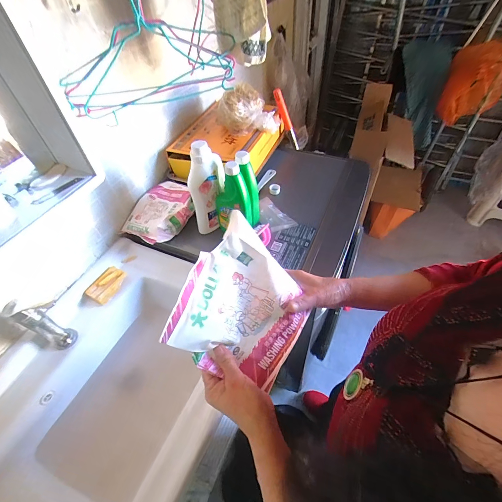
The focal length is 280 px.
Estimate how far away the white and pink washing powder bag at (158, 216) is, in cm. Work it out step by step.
Edges: (181, 184), (146, 242)
Physical size ≈ 20.0 cm
Size in the image = √((181 − 146)² + (242 − 184)²) = 68 px
Distance = focal length × physical size / size in the image = 280 × 20.0 / 68 = 82.4 cm
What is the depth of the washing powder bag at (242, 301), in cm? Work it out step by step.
Edges: (240, 212), (168, 346)
Physical size ≈ 21.5 cm
Size in the image = √((240 − 168)² + (346 − 212)²) = 152 px
Distance = focal length × physical size / size in the image = 280 × 21.5 / 152 = 39.6 cm
